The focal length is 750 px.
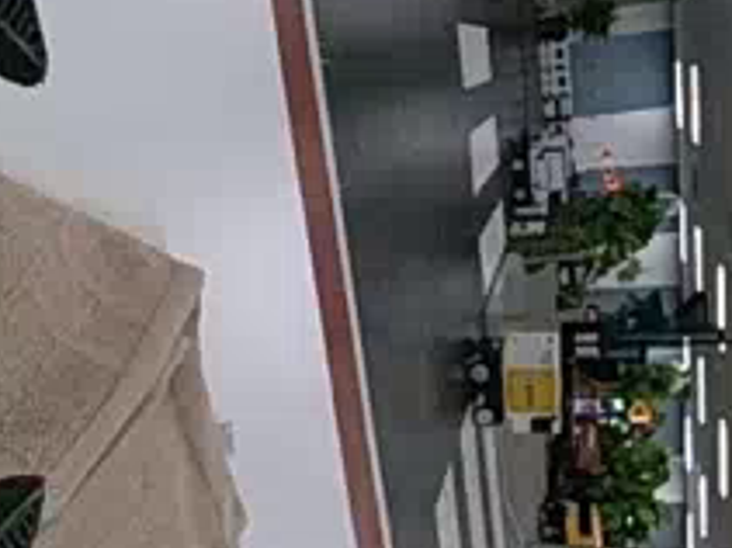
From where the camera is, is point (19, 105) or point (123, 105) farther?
point (123, 105)

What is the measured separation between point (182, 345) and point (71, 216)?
2.83 inches

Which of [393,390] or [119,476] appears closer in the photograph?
[119,476]

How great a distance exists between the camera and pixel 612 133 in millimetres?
11570

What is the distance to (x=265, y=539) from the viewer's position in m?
0.481

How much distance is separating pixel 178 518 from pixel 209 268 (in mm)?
140

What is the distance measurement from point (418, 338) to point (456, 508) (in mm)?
1431

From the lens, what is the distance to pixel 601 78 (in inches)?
455.17

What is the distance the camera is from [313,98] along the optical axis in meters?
2.954

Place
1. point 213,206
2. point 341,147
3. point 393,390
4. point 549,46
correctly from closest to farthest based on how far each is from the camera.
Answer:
point 213,206 → point 341,147 → point 393,390 → point 549,46

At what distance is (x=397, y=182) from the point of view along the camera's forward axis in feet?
13.587

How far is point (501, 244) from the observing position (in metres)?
8.255

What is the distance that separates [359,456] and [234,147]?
291.1 cm

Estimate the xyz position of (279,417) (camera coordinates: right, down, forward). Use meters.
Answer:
(-0.059, 0.098, 0.509)

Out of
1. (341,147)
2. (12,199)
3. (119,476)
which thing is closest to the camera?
(12,199)

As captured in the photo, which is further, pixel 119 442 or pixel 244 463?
pixel 244 463

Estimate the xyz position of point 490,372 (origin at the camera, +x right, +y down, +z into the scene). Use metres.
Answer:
(0.963, 0.767, 5.846)

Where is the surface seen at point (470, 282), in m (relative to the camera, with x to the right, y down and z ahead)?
(0.854, 0.073, 6.232)

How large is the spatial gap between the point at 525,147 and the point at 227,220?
10.952 m

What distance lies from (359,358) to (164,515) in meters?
2.988

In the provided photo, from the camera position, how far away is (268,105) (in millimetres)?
519

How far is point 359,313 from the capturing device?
3391 millimetres

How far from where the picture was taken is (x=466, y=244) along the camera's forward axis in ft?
19.965
